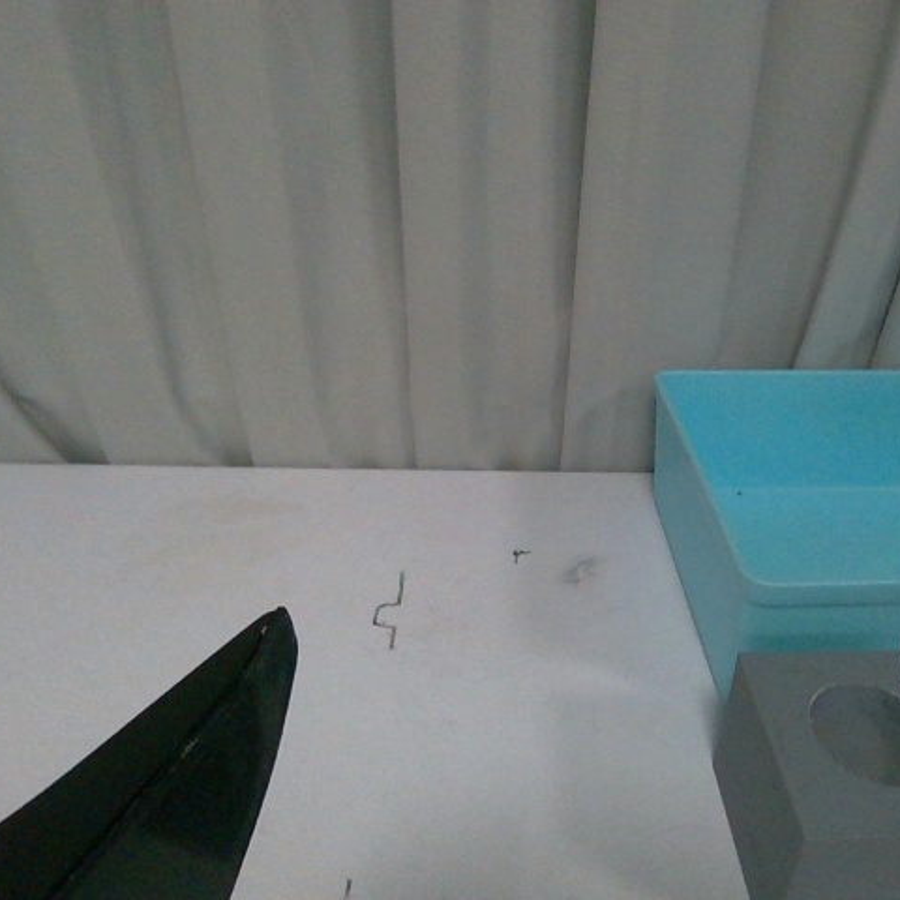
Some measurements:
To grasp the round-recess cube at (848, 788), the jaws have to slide right.
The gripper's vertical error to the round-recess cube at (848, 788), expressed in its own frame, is 6.8 inches down.
